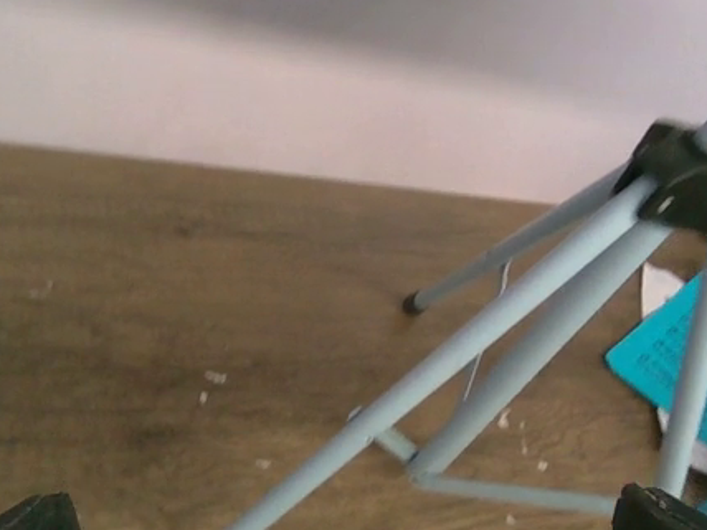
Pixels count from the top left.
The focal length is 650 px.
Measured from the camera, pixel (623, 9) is 61.8 cm away.
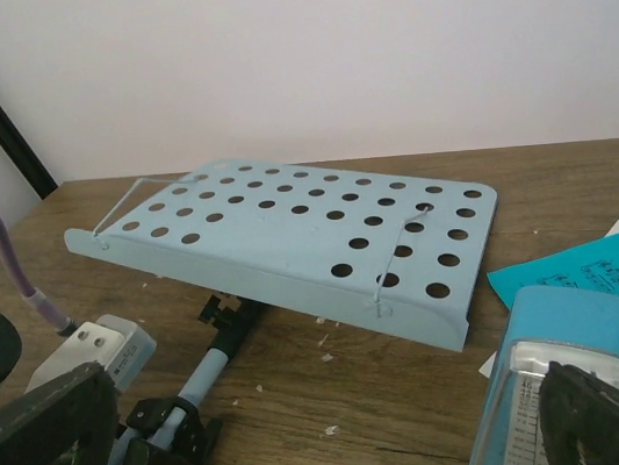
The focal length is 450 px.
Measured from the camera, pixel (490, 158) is 55.9 cm away.
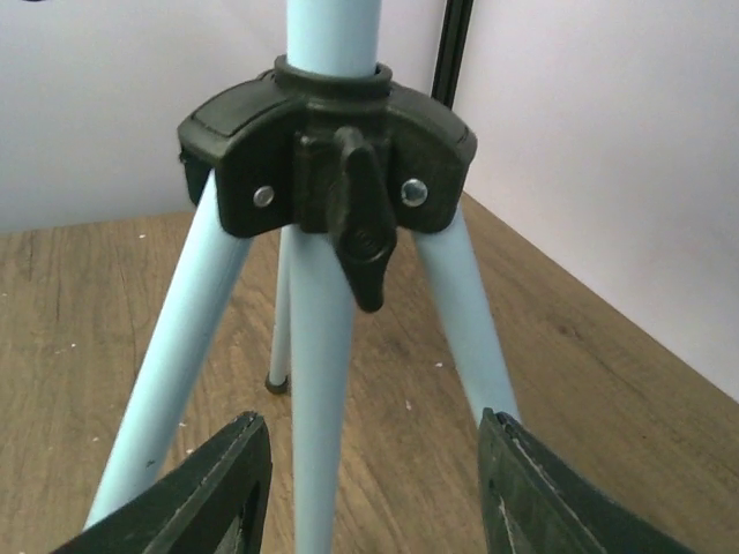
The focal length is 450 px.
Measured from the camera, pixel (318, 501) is 17.1 cm away.
